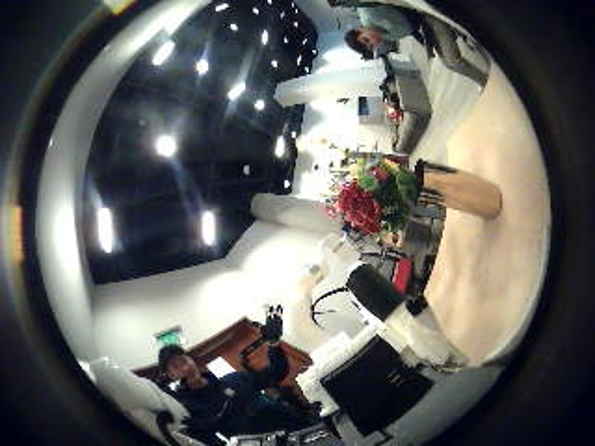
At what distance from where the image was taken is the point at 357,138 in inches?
133.77

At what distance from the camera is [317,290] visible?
2.008 m

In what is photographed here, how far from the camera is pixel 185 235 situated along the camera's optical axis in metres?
2.250

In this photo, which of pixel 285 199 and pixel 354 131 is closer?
pixel 285 199

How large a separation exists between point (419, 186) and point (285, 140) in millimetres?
4729

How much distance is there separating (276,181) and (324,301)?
139.26 inches

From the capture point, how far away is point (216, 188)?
2.714 metres

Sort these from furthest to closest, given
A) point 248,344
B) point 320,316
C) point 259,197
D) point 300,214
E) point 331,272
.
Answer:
1. point 259,197
2. point 300,214
3. point 331,272
4. point 320,316
5. point 248,344

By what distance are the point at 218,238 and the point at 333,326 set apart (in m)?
2.764

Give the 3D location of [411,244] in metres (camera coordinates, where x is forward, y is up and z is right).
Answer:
(1.832, -0.395, 1.924)

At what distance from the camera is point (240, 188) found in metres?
3.242

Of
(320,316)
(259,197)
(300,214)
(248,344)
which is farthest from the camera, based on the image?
(259,197)

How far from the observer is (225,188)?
290.3 centimetres

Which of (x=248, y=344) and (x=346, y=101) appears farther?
(x=346, y=101)

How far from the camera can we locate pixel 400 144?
2336 mm

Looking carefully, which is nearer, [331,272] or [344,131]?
[331,272]

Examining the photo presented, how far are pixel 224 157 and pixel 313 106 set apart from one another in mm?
3575

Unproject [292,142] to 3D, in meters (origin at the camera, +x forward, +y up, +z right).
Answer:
(4.236, 2.545, -0.009)

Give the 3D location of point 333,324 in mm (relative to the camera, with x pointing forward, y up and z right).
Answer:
(1593, -1416, 551)

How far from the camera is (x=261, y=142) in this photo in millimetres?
3562

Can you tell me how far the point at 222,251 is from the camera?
2.992 metres

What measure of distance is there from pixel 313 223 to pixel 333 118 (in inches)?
141.16

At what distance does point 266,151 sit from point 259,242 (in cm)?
262.7
